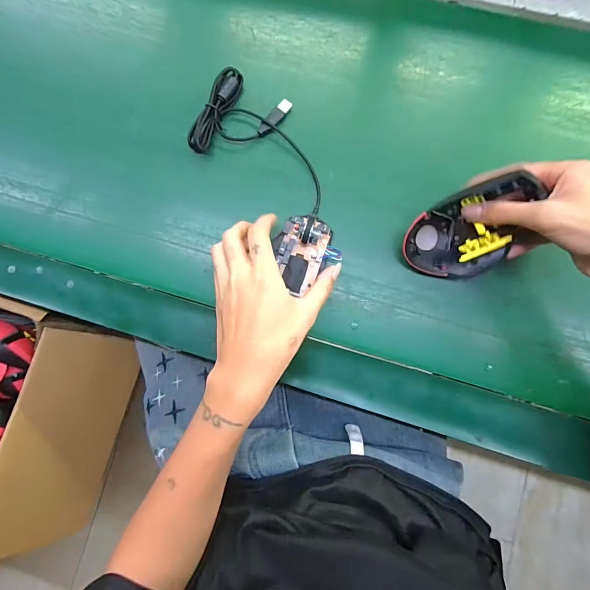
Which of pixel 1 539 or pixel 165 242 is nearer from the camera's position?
pixel 165 242

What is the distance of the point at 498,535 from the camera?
1050 mm

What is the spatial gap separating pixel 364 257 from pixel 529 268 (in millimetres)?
166

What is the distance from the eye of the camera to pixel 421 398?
0.335m

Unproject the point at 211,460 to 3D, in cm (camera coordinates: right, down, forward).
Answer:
(-6.7, 13.0, 27.2)

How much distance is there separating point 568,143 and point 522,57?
105 millimetres

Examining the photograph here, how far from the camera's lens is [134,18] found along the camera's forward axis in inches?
14.20

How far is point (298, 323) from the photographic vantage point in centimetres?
28.5

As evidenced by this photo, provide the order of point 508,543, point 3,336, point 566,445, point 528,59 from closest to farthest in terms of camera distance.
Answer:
point 566,445 → point 528,59 → point 3,336 → point 508,543

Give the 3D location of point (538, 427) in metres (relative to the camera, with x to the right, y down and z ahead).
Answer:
(0.222, 0.119, 0.332)

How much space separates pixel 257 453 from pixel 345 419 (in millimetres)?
116

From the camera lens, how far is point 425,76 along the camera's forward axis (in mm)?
368

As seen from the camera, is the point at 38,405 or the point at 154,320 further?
the point at 38,405

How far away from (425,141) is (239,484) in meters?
0.421

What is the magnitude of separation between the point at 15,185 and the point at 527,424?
0.579m

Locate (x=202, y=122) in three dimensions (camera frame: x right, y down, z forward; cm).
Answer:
(-9.9, -18.3, 34.2)

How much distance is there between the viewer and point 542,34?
368 mm

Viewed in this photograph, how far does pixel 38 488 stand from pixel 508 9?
0.880 m

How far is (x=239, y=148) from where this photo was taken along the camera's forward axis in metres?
0.358

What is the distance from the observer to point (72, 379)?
0.511 metres

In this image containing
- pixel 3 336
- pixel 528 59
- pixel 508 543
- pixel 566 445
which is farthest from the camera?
pixel 508 543

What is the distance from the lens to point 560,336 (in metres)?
0.359

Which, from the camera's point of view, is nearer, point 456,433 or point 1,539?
point 456,433
